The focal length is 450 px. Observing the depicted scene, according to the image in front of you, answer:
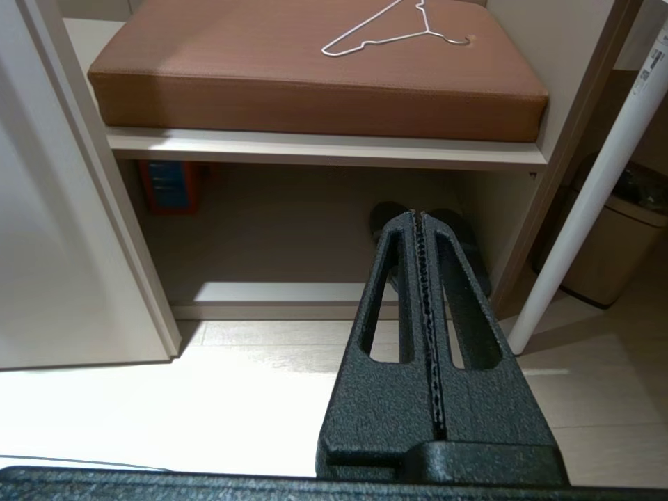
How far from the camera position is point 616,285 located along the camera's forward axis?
963 mm

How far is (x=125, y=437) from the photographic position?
0.807 m

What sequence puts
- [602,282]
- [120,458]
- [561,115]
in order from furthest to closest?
[602,282] > [120,458] > [561,115]

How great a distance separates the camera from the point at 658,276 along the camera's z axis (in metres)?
1.085

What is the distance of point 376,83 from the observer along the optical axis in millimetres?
672

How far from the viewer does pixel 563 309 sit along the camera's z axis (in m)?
1.010

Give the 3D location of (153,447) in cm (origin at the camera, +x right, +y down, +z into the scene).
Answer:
(-31.0, 34.1, 79.4)

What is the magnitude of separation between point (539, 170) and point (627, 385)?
532 millimetres

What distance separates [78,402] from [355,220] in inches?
26.75

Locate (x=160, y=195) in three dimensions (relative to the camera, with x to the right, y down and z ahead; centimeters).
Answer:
(-40.2, -12.7, 107.8)

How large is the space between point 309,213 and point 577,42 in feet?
2.261

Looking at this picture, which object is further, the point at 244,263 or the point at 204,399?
the point at 244,263

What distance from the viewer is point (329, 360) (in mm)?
918

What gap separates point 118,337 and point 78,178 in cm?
35.0

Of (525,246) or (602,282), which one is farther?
(602,282)

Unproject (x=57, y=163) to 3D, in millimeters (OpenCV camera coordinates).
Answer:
(-347, -109, 591)

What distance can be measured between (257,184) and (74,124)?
64.0 centimetres

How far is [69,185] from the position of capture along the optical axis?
61.5 centimetres

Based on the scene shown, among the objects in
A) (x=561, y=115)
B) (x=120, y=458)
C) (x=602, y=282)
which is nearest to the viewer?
(x=561, y=115)

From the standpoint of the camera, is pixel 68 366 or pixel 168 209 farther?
pixel 168 209

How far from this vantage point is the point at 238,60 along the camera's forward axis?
0.690 meters

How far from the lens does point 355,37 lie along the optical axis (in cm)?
77.2

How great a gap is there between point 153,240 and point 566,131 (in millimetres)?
881
